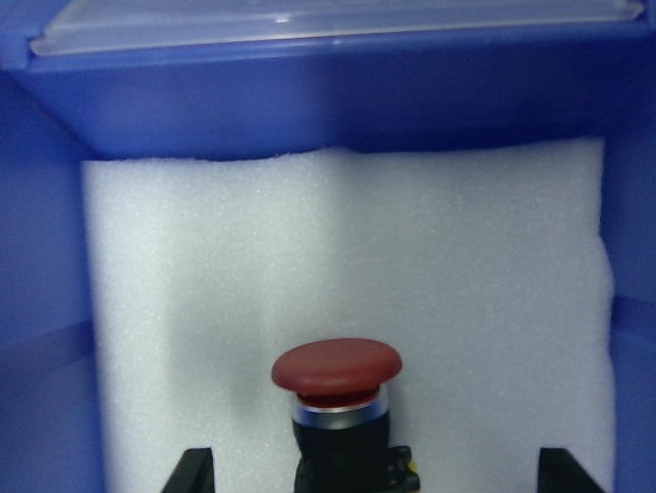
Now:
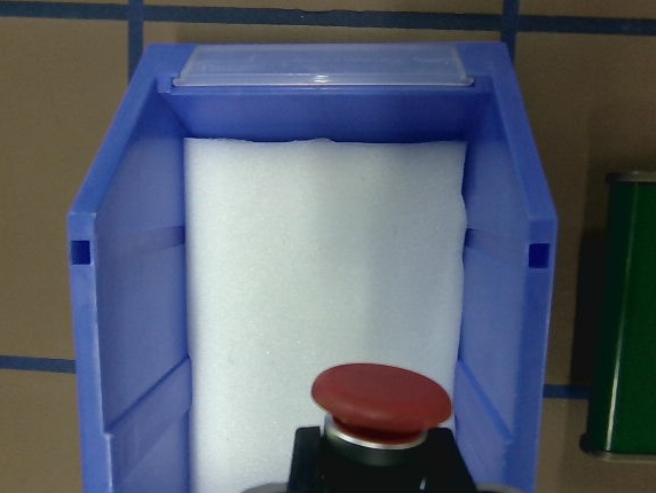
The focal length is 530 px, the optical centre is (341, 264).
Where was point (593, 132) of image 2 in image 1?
out of view
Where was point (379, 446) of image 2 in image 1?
moved
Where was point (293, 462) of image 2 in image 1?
on the gripper
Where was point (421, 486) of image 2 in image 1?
on the gripper
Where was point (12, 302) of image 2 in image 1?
out of view
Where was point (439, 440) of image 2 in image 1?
on the gripper
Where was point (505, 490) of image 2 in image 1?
on the gripper
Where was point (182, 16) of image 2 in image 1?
out of view
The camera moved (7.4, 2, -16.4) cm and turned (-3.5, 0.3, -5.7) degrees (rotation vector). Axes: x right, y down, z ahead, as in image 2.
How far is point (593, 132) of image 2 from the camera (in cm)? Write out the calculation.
In image 1: out of view, so can't triangulate
Depth by eye ~ 33.4 cm
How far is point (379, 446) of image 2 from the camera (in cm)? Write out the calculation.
In image 1: it moved, so can't triangulate
Depth by eye ~ 13.7 cm
